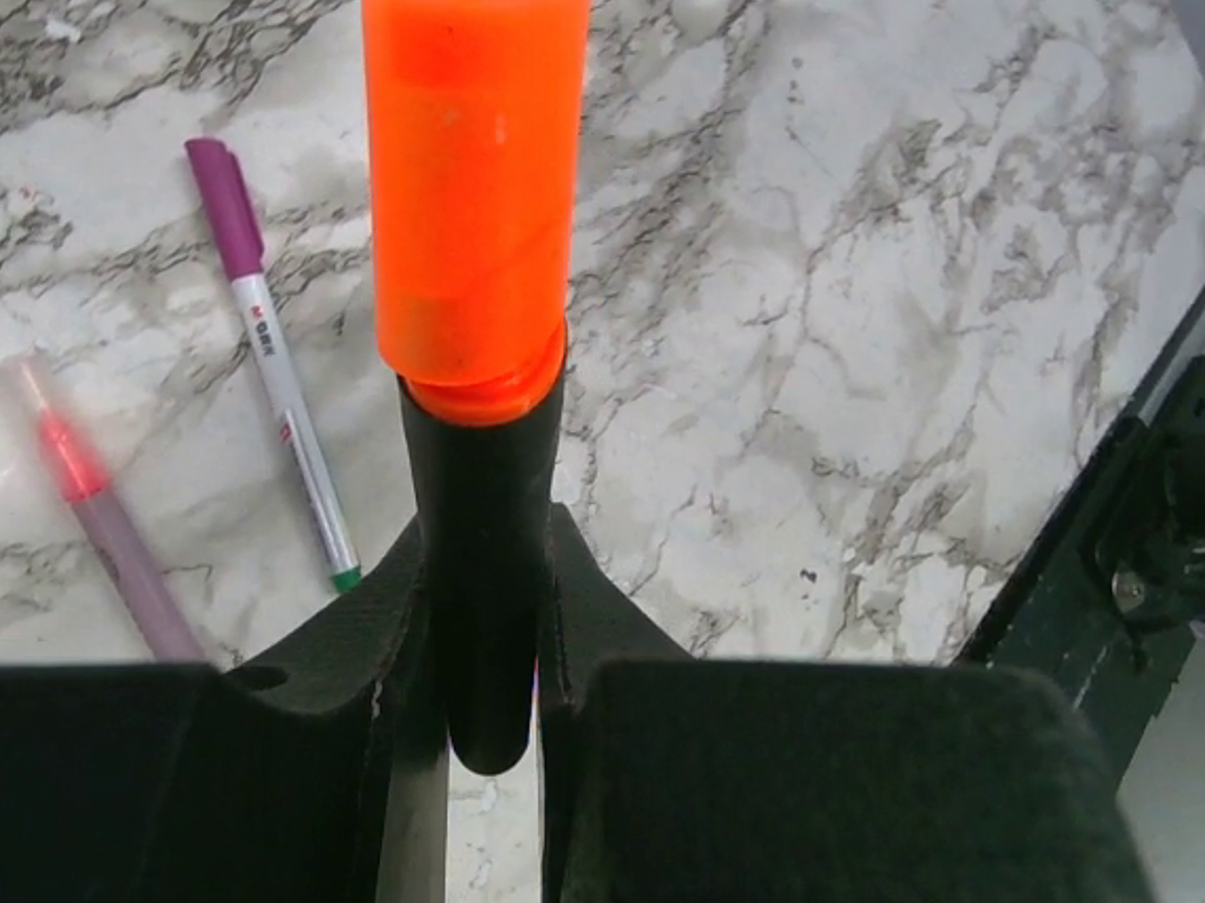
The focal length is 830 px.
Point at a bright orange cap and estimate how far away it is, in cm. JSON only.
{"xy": [475, 20], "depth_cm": 5.3}
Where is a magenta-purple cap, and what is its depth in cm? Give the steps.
Pixel: (218, 171)
Edge pixels: (206, 139), (249, 273)
Size in pixels = sqrt((249 - 206)**2 + (273 - 139)**2) = 141 px
Real size ~ 4.1 cm
Distance from the camera = focal length * real size / size in pixels = 830 * 4.1 / 141 = 24.1 cm
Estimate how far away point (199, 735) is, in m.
0.04
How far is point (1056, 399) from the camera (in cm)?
45.1
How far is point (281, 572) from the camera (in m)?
0.25
